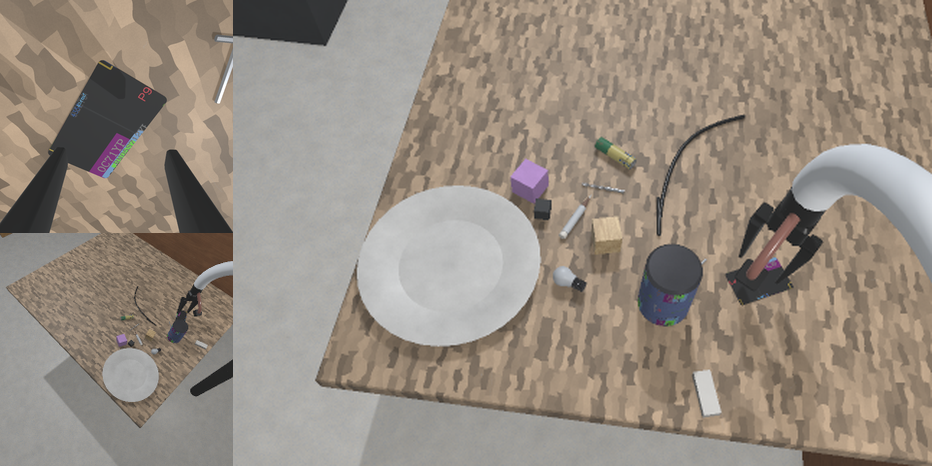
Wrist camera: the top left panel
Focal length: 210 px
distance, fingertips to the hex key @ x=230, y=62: 9.3 centimeters.
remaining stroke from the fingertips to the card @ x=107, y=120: 3.9 centimeters.
